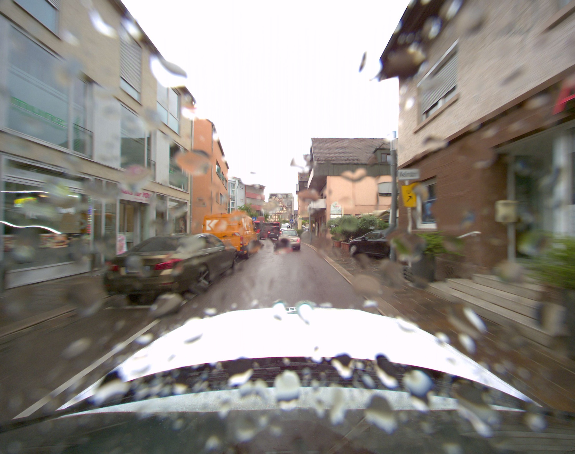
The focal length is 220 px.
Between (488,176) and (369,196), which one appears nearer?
(488,176)

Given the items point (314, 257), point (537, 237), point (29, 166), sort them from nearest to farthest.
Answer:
1. point (537, 237)
2. point (29, 166)
3. point (314, 257)

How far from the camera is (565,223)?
3.16 meters

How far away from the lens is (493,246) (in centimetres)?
423

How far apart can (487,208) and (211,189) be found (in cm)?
1802

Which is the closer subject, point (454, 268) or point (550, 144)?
point (550, 144)

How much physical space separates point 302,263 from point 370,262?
2.82 metres

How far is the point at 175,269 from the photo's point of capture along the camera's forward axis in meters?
4.48

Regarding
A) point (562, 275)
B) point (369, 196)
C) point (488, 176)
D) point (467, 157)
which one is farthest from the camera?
point (369, 196)

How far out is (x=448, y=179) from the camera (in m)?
5.29

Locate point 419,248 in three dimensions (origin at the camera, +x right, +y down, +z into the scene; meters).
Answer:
(3.08, 0.54, 5.18)

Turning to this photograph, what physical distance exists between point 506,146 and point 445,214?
1.75 meters

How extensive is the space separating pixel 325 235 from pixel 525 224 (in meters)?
20.1

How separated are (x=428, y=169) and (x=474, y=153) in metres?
1.50

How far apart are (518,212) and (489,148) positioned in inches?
55.9

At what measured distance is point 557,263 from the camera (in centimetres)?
230

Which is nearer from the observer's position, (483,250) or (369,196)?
(483,250)

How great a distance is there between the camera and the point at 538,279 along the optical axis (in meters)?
2.62

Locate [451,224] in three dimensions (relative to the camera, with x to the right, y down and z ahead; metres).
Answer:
(3.80, -0.04, 5.11)

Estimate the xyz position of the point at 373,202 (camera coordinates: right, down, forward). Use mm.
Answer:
(8896, -2476, 23258)

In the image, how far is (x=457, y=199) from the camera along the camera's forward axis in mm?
4895

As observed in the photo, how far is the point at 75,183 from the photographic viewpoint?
6664mm

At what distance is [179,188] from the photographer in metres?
12.5
